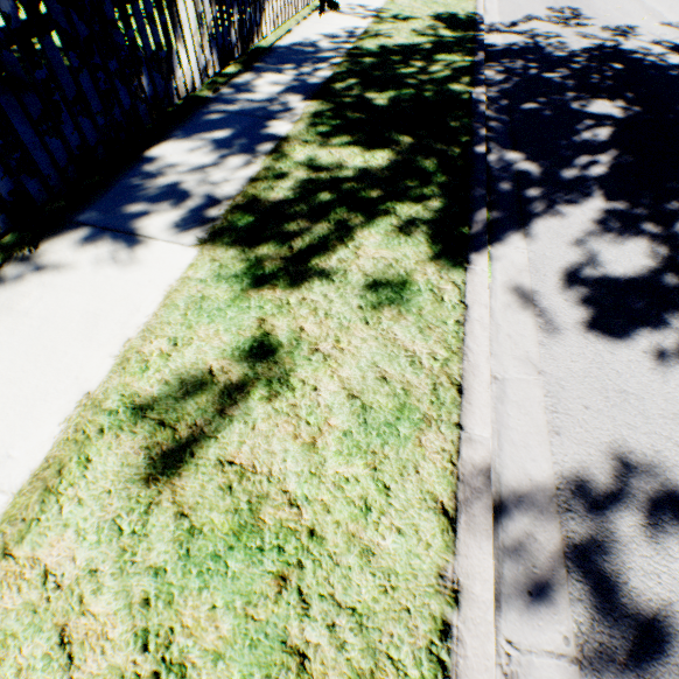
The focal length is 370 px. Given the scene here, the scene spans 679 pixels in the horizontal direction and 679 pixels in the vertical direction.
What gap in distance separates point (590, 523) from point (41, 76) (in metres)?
4.60

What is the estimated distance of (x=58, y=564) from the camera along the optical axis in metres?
1.55

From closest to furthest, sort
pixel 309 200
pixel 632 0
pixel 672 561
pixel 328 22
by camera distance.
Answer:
1. pixel 672 561
2. pixel 309 200
3. pixel 328 22
4. pixel 632 0

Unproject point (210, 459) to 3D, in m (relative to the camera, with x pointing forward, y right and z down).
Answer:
(1.82, -0.62, 0.57)

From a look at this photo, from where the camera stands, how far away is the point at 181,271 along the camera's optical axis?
2.59 m

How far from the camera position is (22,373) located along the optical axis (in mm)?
2062

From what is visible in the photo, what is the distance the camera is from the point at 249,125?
398 cm

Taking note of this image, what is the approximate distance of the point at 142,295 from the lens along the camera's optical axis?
2440 mm

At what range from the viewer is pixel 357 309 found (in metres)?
2.44

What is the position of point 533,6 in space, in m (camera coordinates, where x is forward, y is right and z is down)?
(8.78, 4.75, -8.15)

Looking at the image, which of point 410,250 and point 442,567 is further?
point 410,250

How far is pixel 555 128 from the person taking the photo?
179 inches

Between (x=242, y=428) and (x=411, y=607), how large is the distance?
1.07 metres

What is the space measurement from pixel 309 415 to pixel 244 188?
2246 millimetres

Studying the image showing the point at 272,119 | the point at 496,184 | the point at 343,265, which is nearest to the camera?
the point at 343,265

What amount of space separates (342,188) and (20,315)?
2524mm

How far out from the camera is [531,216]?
3382mm

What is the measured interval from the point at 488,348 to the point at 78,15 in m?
4.06

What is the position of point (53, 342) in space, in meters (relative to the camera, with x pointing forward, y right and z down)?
(2.19, -1.66, 0.01)

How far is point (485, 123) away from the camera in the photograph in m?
4.58

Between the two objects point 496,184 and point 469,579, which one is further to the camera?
point 496,184

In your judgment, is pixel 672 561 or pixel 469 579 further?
pixel 672 561

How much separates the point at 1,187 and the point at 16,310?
43.5 inches
